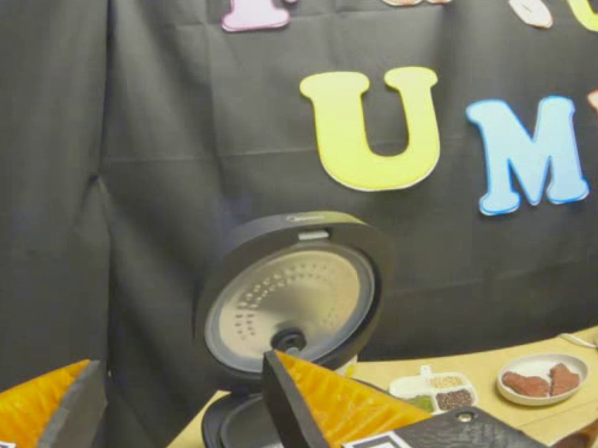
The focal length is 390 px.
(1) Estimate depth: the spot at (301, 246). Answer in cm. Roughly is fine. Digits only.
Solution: 40
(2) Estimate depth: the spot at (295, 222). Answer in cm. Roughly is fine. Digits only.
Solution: 39
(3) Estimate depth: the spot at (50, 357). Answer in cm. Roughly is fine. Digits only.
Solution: 68
